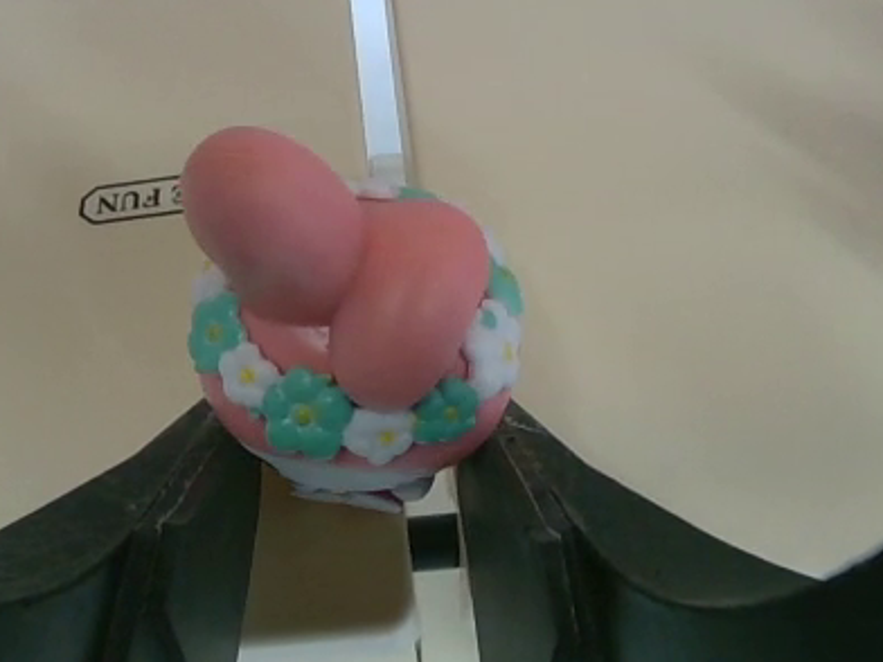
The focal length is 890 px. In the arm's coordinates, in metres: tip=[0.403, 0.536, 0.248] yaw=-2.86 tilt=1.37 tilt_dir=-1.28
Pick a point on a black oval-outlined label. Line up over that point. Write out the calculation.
Black oval-outlined label: at (145, 199)
Where the gripper would land: (345, 369)
Offset right in the picture ≈ -0.043 m
Offset up in the picture ≈ 0.044 m
Picture right, in the arm's axes = (cos(yaw), sin(yaw)) = (cos(-2.86), sin(-2.86)) = (-0.961, -0.278)
Picture up, in the arm's axes = (-sin(yaw), cos(yaw)) = (0.278, -0.961)
Move = offset right * picture right + offset up * picture up = -0.043 * (-0.961, -0.278) + 0.044 * (0.278, -0.961) = (0.054, -0.030) m
Goal = tip + move = (0.403, 0.536) + (0.054, -0.030) = (0.457, 0.506) m
Length of the move = sqrt(0.054^2 + (-0.030)^2) = 0.062 m
Already lined up (within 0.02 m)? 0.062 >= 0.02, so no
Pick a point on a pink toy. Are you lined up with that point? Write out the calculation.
Pink toy: at (354, 338)
Where the gripper would land: (345, 369)
Offset right in the picture ≈ 0.004 m
Offset up in the picture ≈ -0.016 m (measured in the arm's xy plane; from this camera angle, the point appears above the landing spot)
Picture right, in the arm's axes = (cos(yaw), sin(yaw)) = (cos(-2.86), sin(-2.86)) = (-0.961, -0.278)
Picture up, in the arm's axes = (-sin(yaw), cos(yaw)) = (0.278, -0.961)
Move = offset right * picture right + offset up * picture up = 0.004 * (-0.961, -0.278) + (-0.016) * (0.278, -0.961) = (-0.008, 0.014) m
Goal = tip + move = (0.403, 0.536) + (-0.008, 0.014) = (0.395, 0.550) m
Length of the move = sqrt((-0.008)^2 + 0.014^2) = 0.016 m
Lined up (within 0.02 m)? 0.016 < 0.02, so yes
